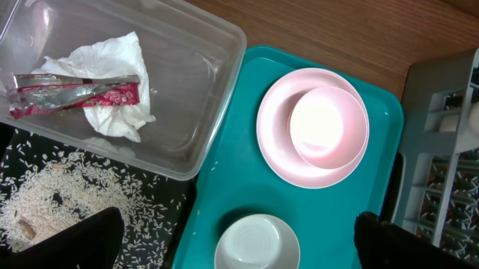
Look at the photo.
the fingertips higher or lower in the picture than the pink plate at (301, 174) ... lower
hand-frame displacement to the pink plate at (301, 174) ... 96 mm right, 151 mm down, 245 mm forward
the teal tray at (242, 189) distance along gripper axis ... 231 mm
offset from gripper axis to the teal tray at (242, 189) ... 3 mm right, 169 mm down
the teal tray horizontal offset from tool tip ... 3 mm right
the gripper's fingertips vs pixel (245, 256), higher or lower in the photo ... higher
